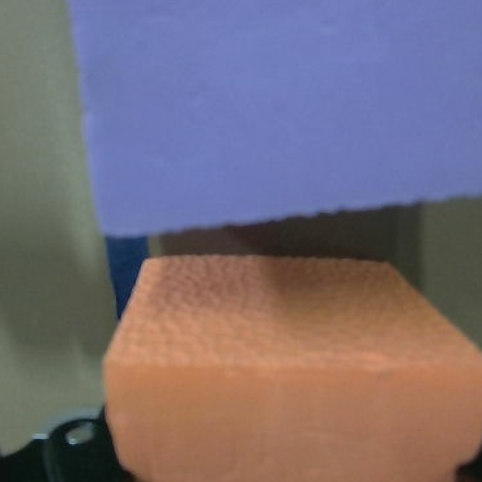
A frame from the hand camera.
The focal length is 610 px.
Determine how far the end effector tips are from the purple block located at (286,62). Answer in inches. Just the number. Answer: 3.9
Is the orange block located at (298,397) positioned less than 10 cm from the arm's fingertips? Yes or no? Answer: Yes
